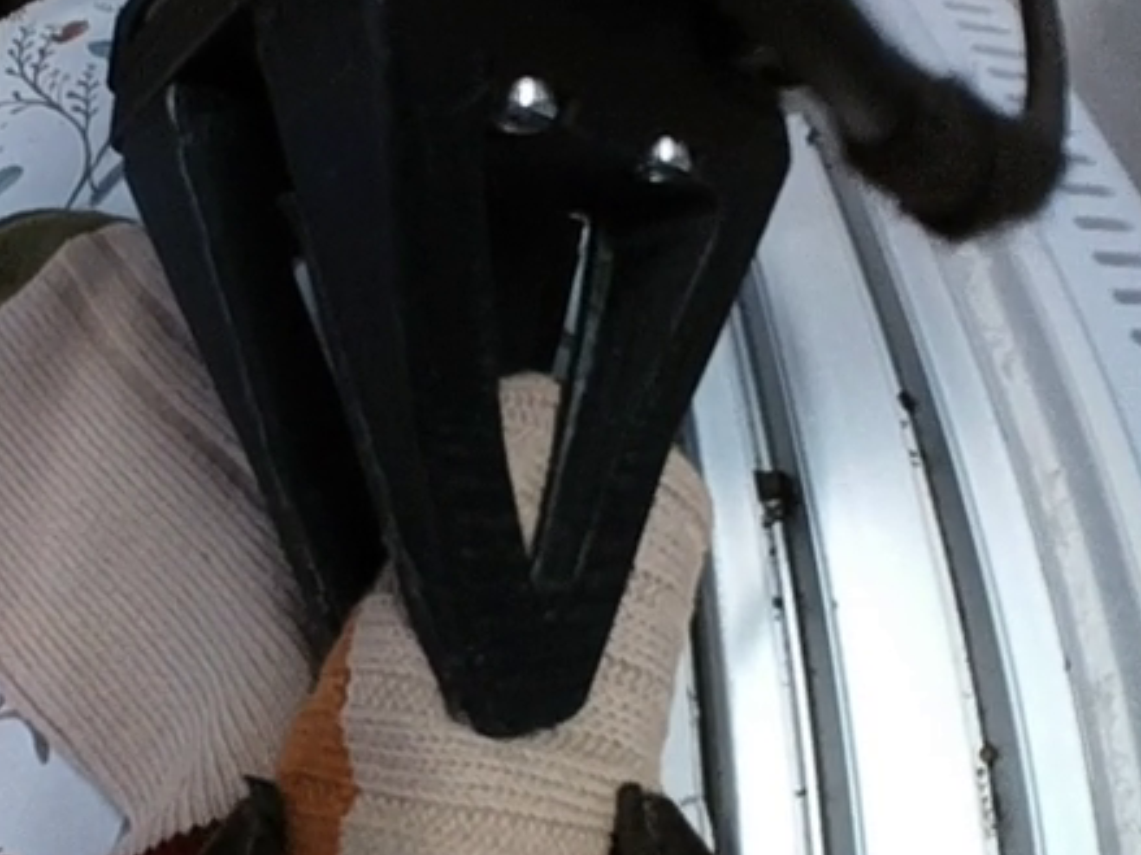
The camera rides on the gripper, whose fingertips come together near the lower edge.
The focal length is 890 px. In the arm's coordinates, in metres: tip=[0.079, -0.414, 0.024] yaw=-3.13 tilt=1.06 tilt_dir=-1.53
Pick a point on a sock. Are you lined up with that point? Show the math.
Sock: pixel (448, 853)
Spot straight below the gripper: (457, 836)
Error right in the image ≈ 0.000 m
Error up in the image ≈ -0.003 m
Image right, in the arm's axes = (cos(yaw), sin(yaw)) = (cos(-3.13), sin(-3.13)) = (-1.000, -0.012)
Image up, in the arm's axes = (-sin(yaw), cos(yaw)) = (0.012, -1.000)
Move = error right · image right + error up · image up = 0.000 · (-1.000, -0.012) + (-0.003) · (0.012, -1.000) = (0.000, 0.003) m
Goal = tip + move = (0.079, -0.414) + (0.000, 0.003) = (0.079, -0.411) m
Distance to move = √(0.000² + 0.003²) = 0.003 m
Lined up (within 0.02 m)? 0.003 < 0.02, so yes
